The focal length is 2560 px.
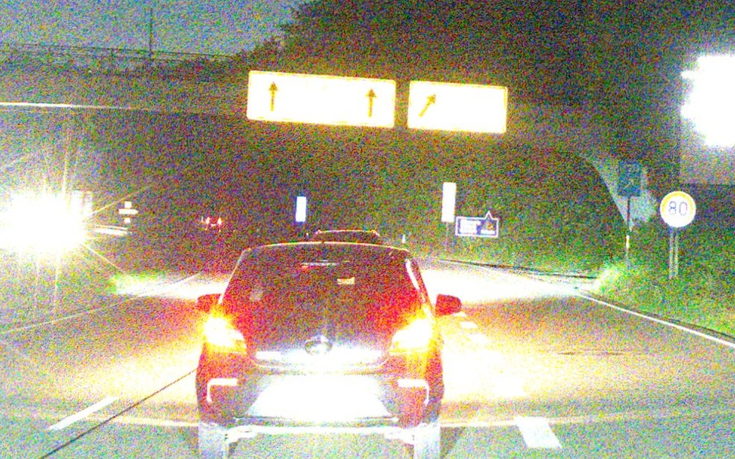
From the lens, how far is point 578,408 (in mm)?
23276

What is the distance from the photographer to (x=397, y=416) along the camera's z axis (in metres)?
15.5

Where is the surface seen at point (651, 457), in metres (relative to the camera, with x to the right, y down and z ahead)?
(2.02, 1.62, 18.14)

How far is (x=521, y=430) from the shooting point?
20.7m

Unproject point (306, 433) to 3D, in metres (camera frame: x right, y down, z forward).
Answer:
(-0.37, 1.23, 15.47)

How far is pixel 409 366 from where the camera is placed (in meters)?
15.6

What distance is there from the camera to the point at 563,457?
18204 millimetres

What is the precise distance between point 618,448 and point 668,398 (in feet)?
19.5

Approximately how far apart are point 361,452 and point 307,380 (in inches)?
23.5

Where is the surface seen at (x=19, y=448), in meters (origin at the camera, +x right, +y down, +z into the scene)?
(-2.53, 1.59, 18.81)

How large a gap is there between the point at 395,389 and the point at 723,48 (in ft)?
148

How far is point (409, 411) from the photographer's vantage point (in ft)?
50.9

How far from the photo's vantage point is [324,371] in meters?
15.5

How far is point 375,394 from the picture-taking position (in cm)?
1556

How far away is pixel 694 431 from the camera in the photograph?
20539 mm
